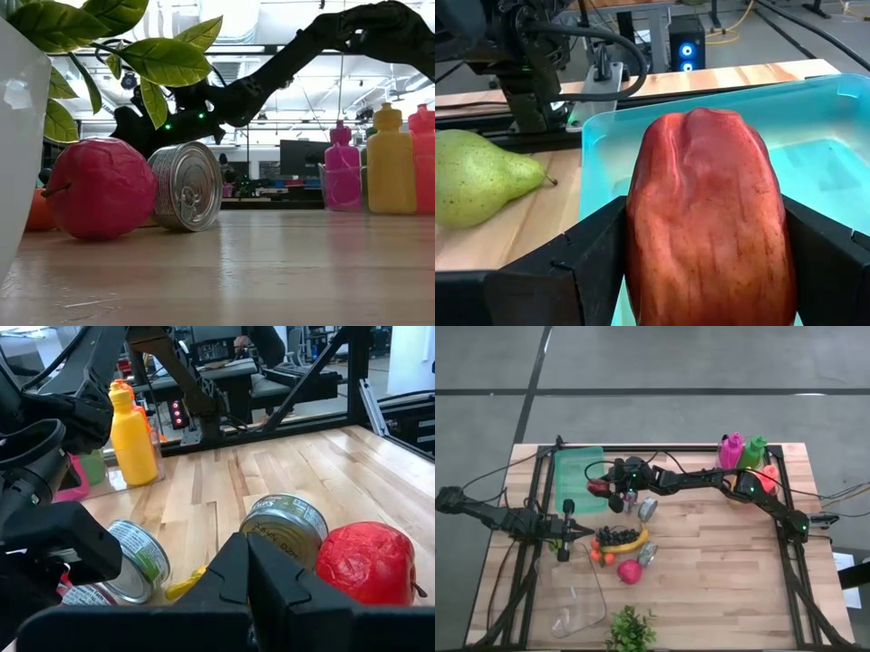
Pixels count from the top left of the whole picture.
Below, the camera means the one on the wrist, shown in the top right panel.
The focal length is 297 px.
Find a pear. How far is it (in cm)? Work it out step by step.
Pixel: (470, 184)
Edge pixels: (454, 129), (497, 212)
Apparent size = sqrt((497 - 454)^2 + (212 - 129)^2) = 93 px
Real size: about 7.3 cm
Distance = focal length * real size / apparent size = 297 * 7.3 / 93 = 23.3 cm
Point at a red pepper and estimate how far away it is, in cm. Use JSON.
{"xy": [704, 218], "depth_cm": 7.9}
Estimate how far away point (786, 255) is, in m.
0.077
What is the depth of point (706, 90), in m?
0.371
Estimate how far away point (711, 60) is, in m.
2.714
